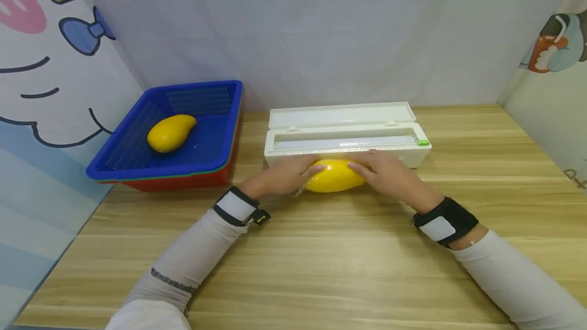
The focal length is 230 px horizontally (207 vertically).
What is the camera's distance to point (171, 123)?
600mm

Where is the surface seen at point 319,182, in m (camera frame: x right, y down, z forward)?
(0.041, 0.036, 0.445)

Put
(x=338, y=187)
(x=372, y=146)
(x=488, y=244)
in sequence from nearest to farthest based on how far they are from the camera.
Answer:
(x=488, y=244)
(x=338, y=187)
(x=372, y=146)

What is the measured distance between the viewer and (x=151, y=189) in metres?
0.516

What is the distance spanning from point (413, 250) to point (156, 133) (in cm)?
61.6

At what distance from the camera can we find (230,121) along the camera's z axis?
1.655 ft

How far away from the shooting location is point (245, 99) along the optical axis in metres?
0.694

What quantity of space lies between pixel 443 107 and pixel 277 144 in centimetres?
50.9

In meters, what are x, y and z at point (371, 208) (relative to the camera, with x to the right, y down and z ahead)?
(0.148, 0.095, 0.468)

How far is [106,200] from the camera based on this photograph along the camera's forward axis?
20.58 inches

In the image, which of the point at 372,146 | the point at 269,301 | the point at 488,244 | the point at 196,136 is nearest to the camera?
the point at 488,244

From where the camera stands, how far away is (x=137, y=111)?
576mm

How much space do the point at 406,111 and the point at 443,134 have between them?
0.140 meters

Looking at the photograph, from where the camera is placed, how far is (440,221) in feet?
1.099

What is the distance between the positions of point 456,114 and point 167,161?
0.776 meters

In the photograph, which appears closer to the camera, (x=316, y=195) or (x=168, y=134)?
(x=316, y=195)

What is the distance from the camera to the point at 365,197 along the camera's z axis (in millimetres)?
483

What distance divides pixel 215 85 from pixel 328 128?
351mm

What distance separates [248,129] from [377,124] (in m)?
0.346

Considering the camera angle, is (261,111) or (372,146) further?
(261,111)

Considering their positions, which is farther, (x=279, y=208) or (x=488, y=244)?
(x=279, y=208)

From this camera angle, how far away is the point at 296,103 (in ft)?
2.294

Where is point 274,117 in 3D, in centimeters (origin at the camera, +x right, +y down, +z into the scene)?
(-5.5, -13.0, 56.3)
